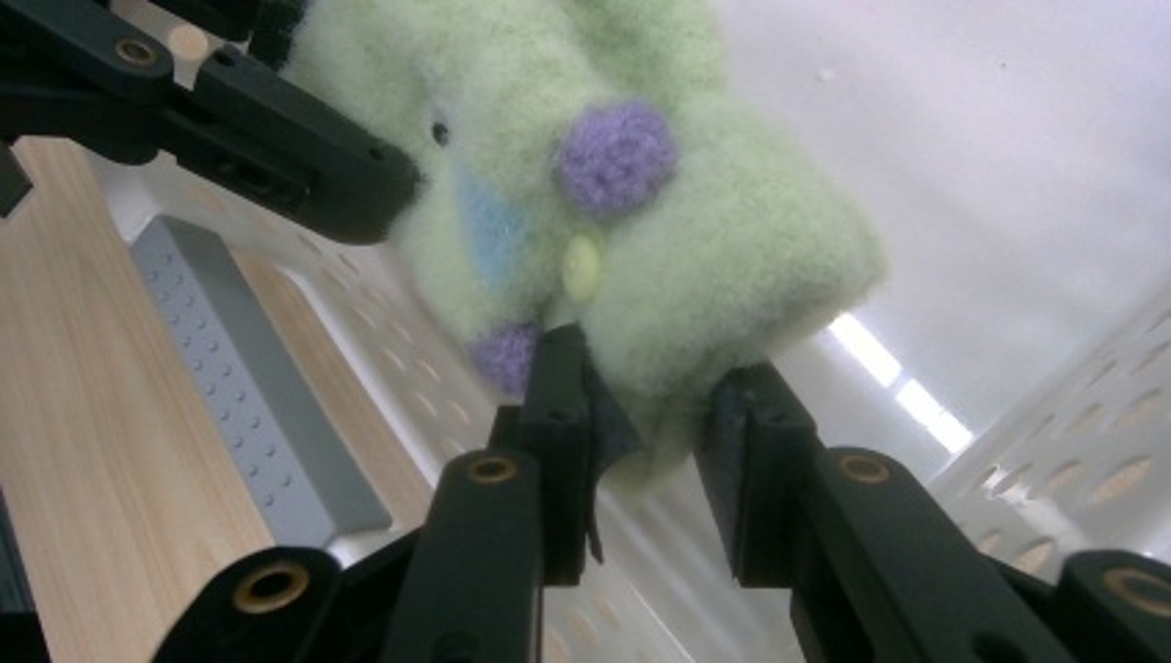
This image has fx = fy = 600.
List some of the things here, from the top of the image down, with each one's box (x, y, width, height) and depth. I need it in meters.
1. white plastic basket: [97, 0, 1074, 663], 0.153 m
2. gray studded plastic block: [133, 218, 256, 329], 0.093 m

